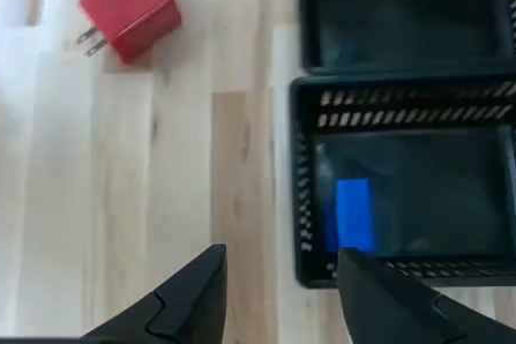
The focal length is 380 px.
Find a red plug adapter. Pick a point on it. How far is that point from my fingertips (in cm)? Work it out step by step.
Where the fingertips would meet: at (282, 269), depth ≈ 11.0 cm
Red plug adapter: at (134, 17), depth ≈ 25.4 cm
Forward = object depth - fingertip depth = 25.4 - 11.0 = 14.4 cm
Right of the fingertips ≈ -8.8 cm
Down from the fingertips ≈ -14.6 cm
Straight-line distance = √(forward² + right² + down²) = √(14.4² + (-8.8)² + (-14.6)²) = 22.3 cm
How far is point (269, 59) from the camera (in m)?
0.27
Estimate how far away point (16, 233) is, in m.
0.27
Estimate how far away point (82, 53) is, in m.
0.29
